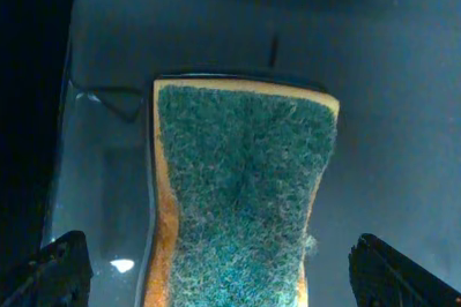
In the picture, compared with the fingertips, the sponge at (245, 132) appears higher.
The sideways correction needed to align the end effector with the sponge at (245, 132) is 0.3 inches to the right.
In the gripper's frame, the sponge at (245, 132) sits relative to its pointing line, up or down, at 0.9 inches up.
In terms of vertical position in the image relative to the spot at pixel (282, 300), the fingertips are further up.
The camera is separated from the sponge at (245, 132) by 4.1 inches.
